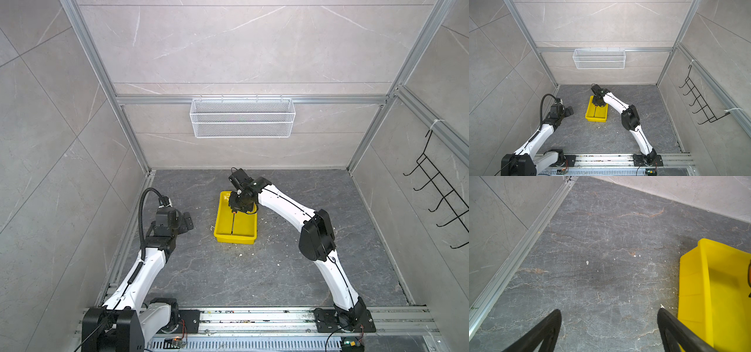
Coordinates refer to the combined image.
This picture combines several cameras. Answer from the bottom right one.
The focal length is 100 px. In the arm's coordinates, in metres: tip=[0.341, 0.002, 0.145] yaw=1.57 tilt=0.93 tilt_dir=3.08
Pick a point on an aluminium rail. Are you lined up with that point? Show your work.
Aluminium rail: pixel (514, 261)
Where the gripper would land if lowered vertically: (603, 315)
Gap right in the picture ≈ -0.234 m
Gap up in the picture ≈ 0.119 m
Picture right, in the arm's axes = (cos(yaw), sin(yaw)) = (cos(1.57), sin(1.57)) = (0.001, 1.000)
Picture up, in the arm's axes = (-sin(yaw), cos(yaw)) = (-1.000, 0.001)
Move = gap right × picture right + gap up × picture up = -0.234 × (0.001, 1.000) + 0.119 × (-1.000, 0.001) = (-0.119, -0.234) m
Goal = tip + move = (0.341, 0.002) + (-0.119, -0.234) = (0.222, -0.232) m
Distance to move = √((-0.119)² + (-0.234)²) = 0.263 m
Lined up (within 0.02 m)? 0.263 ≥ 0.02, so no
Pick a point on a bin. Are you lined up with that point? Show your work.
Bin: pixel (713, 290)
Where the gripper would land if lowered vertically: (603, 315)
Gap right in the picture ≈ 0.281 m
Gap up in the picture ≈ 0.052 m
Picture right, in the arm's axes = (cos(yaw), sin(yaw)) = (cos(1.57), sin(1.57)) = (0.001, 1.000)
Picture up, in the arm's axes = (-sin(yaw), cos(yaw)) = (-1.000, 0.001)
Move = gap right × picture right + gap up × picture up = 0.281 × (0.001, 1.000) + 0.052 × (-1.000, 0.001) = (-0.052, 0.281) m
Goal = tip + move = (0.341, 0.002) + (-0.052, 0.281) = (0.289, 0.283) m
Distance to move = √((-0.052)² + 0.281²) = 0.286 m
Lined up (within 0.02 m)? 0.286 ≥ 0.02, so no
